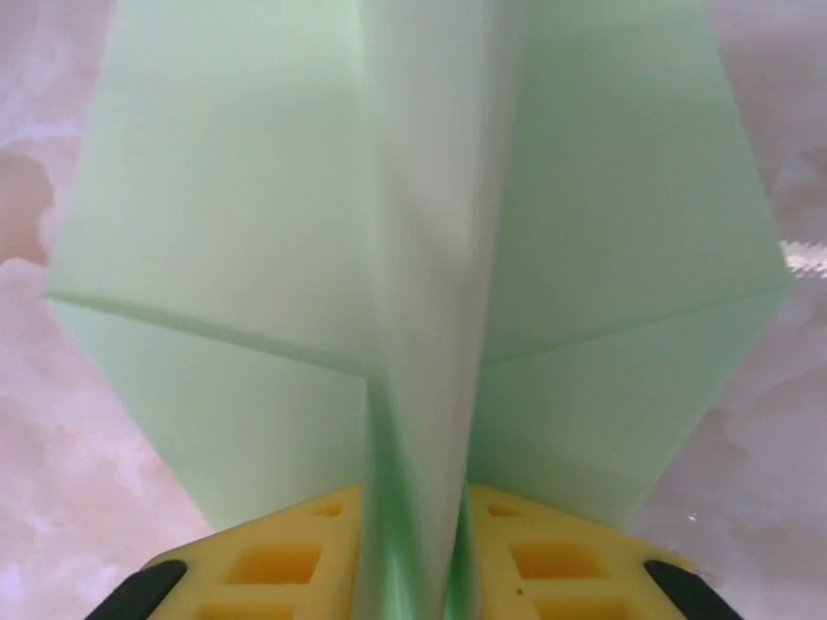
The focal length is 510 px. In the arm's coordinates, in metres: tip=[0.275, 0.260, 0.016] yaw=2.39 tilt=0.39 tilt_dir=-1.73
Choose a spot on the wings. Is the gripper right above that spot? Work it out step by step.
Wings: at (234, 207)
Going straight down, the gripper lands at: (424, 490)
Offset right in the picture ≈ -0.038 m
Offset up in the picture ≈ 0.056 m
Picture right, in the arm's axes = (cos(yaw), sin(yaw)) = (cos(2.39), sin(2.39)) = (-0.731, 0.683)
Picture up, in the arm's axes = (-sin(yaw), cos(yaw)) = (-0.683, -0.731)
Move = offset right × picture right + offset up × picture up = -0.038 × (-0.731, 0.683) + 0.056 × (-0.683, -0.731) = (-0.010, -0.067) m
New position = tip + move = (0.275, 0.260) + (-0.010, -0.067) = (0.265, 0.193) m
Length of the move = √((-0.010)² + (-0.067)²) = 0.068 m
Lined up (within 0.02 m)? 0.068 ≥ 0.02, so no
